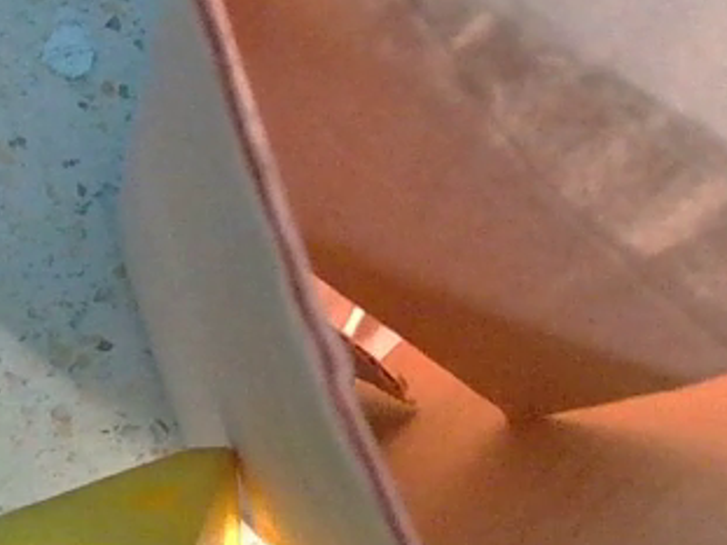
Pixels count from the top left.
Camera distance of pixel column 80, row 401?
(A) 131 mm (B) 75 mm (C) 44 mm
(A) 131 mm
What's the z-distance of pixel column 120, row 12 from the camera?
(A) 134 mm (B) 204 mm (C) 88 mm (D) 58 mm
(A) 134 mm
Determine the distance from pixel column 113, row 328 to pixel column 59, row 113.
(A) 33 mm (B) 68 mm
(A) 33 mm
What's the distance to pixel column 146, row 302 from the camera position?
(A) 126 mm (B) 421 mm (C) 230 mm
(A) 126 mm
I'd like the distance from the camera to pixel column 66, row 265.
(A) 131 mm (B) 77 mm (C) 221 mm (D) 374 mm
(A) 131 mm
